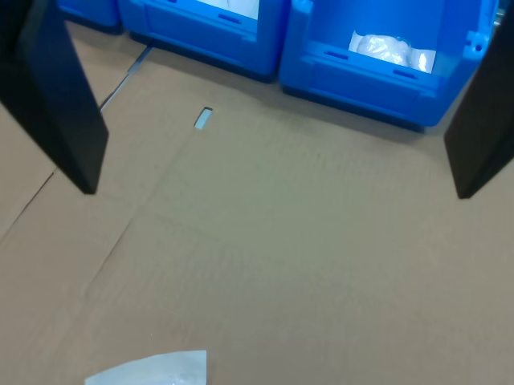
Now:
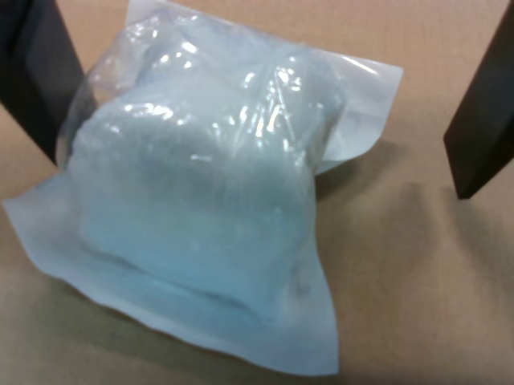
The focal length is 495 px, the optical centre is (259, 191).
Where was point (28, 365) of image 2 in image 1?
out of view
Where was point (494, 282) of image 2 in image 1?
out of view
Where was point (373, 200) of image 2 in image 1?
out of view
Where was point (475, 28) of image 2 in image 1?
[306, 351]
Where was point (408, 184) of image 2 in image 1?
out of view
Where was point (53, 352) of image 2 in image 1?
out of view
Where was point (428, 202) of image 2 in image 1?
out of view
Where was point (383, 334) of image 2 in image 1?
out of view
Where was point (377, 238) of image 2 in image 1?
out of view
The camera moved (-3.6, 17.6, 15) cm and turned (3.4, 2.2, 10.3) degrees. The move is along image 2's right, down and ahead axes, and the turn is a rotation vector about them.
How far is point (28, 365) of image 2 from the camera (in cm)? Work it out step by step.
Match in image 1: out of view, so can't triangulate
Estimated depth ≈ 9.4 cm
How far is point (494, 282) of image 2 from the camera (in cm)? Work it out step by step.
Match in image 1: out of view, so can't triangulate
Estimated depth ≈ 11.0 cm
